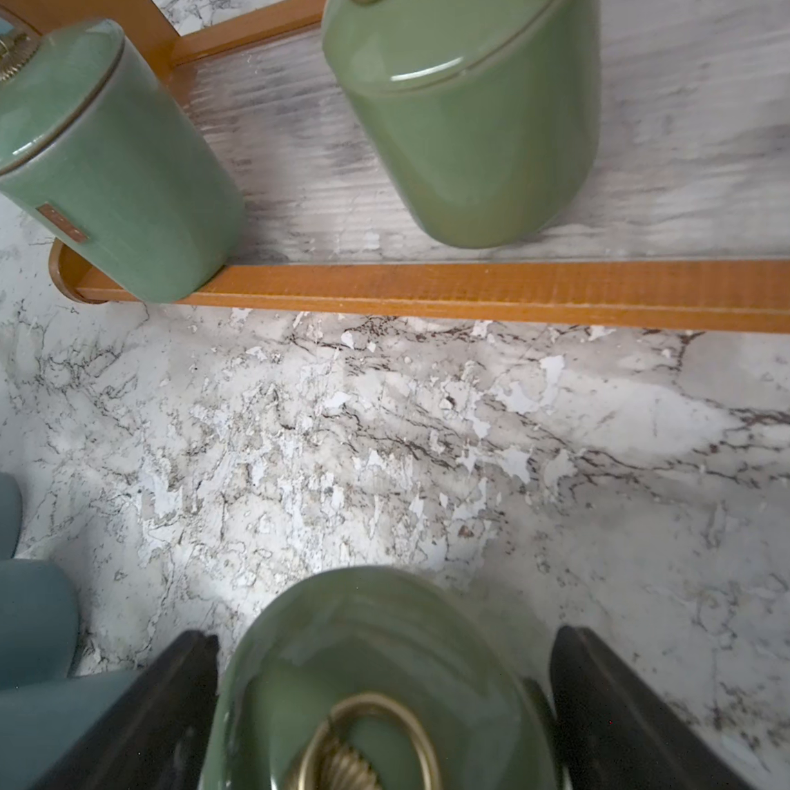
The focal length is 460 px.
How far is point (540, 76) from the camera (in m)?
0.117
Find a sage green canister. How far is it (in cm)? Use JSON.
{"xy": [467, 66], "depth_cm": 11.0}
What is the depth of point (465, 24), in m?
0.107
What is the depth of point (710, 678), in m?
0.129
